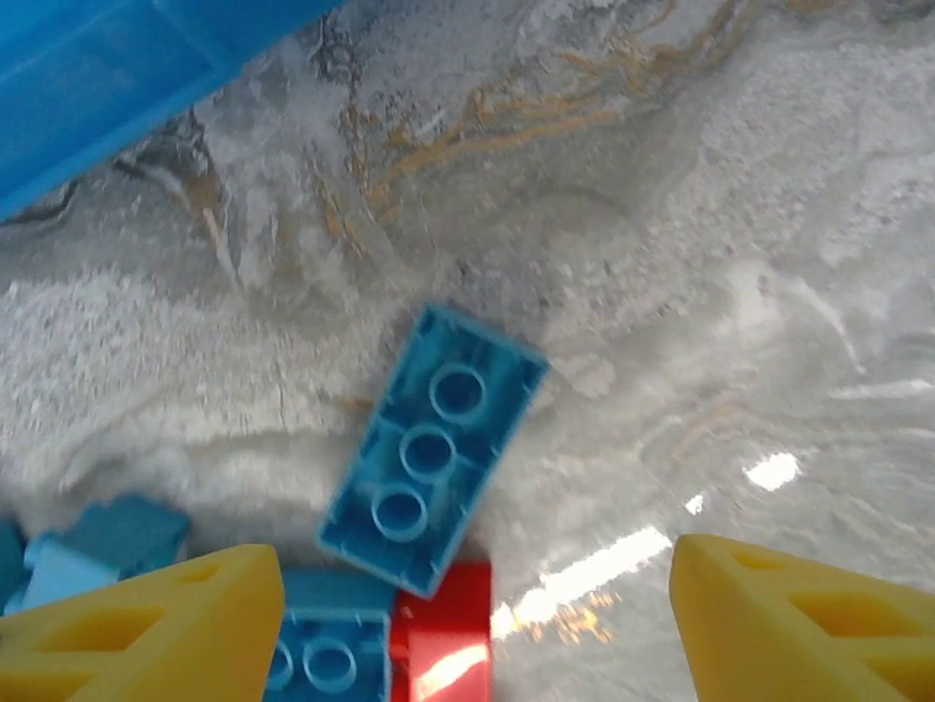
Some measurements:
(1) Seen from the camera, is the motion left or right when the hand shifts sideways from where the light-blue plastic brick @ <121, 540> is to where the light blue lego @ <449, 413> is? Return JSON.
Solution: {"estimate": "right"}
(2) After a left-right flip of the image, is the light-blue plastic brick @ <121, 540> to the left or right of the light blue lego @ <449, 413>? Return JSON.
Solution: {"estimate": "right"}
